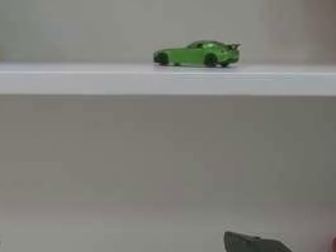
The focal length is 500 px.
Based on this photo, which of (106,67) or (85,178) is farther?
(85,178)

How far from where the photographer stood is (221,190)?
0.678 meters

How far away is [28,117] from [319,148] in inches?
15.09

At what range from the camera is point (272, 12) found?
647mm

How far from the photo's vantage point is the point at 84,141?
2.094 feet

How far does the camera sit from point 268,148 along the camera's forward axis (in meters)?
0.677

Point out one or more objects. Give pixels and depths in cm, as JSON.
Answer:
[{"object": "tiny green toy car", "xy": [197, 54], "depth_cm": 47.2}]

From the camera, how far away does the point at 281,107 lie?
0.669 m

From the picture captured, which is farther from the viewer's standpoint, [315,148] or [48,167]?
[315,148]

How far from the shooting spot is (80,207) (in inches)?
25.73

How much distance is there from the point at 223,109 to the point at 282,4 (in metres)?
0.149

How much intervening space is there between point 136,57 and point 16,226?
277 millimetres

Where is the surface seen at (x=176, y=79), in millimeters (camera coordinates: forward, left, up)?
(397, -6, 37)

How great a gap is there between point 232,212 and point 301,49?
23.0 centimetres

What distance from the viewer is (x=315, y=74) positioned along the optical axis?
0.414m

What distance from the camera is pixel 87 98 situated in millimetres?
629

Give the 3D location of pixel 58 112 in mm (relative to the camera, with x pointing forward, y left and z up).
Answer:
(626, 142, 18)

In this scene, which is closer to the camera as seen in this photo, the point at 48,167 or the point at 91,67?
the point at 91,67
